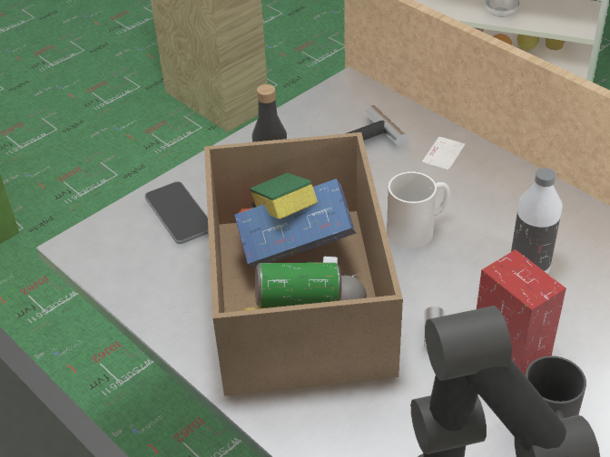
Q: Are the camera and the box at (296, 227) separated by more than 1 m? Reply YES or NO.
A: YES
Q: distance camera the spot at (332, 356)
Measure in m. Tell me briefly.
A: The spot at (332, 356) sits about 1.38 m away.
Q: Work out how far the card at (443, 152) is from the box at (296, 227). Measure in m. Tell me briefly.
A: It comes to 0.43 m.
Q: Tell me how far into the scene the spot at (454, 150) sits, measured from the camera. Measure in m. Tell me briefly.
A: Roughly 1.82 m from the viewpoint.
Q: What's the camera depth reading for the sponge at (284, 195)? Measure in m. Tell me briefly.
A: About 1.50 m from the camera.
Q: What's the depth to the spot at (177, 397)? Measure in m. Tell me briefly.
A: 2.27 m.
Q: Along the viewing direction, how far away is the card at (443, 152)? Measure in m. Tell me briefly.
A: It's 1.82 m away.
